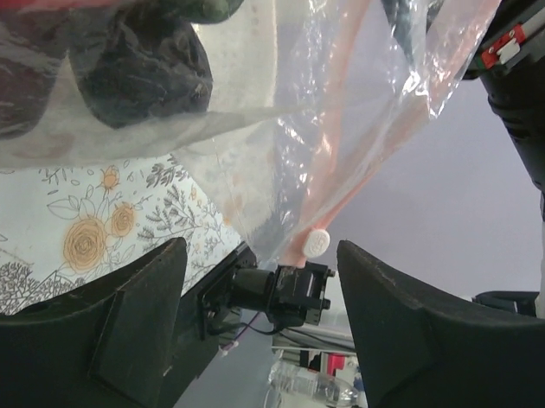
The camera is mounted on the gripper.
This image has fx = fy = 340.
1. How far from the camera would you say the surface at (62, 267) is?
It's 229 mm away.
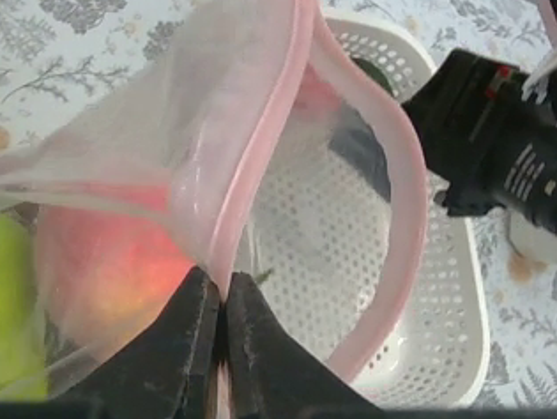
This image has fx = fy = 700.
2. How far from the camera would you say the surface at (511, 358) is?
It's 775 mm away.
